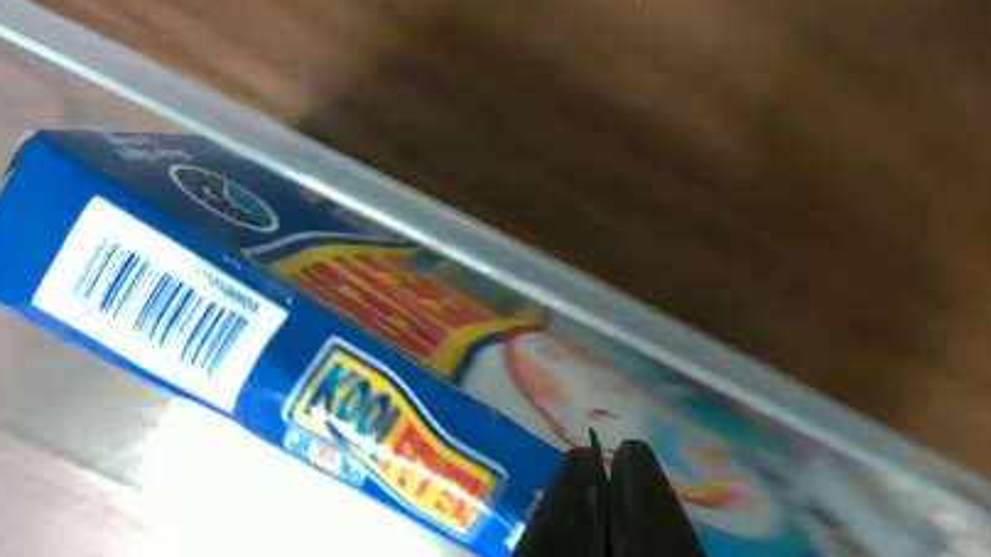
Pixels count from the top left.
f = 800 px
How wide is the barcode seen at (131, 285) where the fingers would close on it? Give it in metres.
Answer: 0.019m
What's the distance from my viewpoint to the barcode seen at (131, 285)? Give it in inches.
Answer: 4.9in
